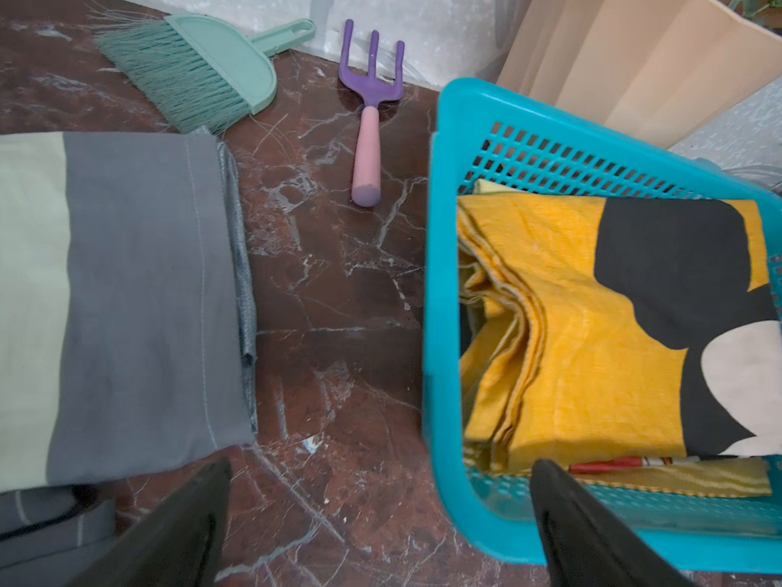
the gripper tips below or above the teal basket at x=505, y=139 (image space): below
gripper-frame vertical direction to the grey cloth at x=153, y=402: down
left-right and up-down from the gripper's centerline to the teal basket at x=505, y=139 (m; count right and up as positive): 0.10, 0.07
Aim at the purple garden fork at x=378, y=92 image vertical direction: up
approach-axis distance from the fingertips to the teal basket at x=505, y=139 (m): 0.21
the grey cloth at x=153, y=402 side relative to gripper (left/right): left
